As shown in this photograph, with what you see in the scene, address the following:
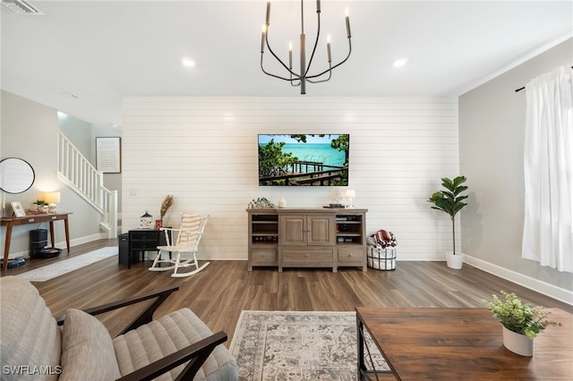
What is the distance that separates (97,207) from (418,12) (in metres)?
7.44

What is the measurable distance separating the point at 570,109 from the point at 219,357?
3.94 meters

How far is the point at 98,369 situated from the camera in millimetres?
855

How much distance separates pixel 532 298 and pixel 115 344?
3961mm

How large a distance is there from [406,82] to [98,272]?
554 cm

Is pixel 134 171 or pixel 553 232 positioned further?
pixel 134 171

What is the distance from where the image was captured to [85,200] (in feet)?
18.5

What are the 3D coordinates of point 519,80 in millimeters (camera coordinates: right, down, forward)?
(3051, -1435, 3045)

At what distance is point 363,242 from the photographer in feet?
12.0

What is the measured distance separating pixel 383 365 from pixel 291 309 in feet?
3.19

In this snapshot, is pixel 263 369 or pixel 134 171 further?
pixel 134 171

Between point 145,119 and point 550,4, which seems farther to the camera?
point 145,119

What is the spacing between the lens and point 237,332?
200 cm

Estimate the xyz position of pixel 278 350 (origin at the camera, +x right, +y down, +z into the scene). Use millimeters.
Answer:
(-58, 1219, 1775)

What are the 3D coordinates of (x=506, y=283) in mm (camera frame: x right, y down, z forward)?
(2907, 1226, 3078)

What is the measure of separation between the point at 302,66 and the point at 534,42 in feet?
9.85

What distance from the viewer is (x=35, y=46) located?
271 cm

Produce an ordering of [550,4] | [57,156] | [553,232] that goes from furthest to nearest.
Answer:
[57,156]
[553,232]
[550,4]

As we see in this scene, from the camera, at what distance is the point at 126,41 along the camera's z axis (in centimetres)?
262

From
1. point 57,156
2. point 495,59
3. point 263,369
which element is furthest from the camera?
point 57,156

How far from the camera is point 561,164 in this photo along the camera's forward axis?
8.17 feet

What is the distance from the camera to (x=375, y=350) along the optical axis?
71.7 inches

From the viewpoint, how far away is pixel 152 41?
104 inches
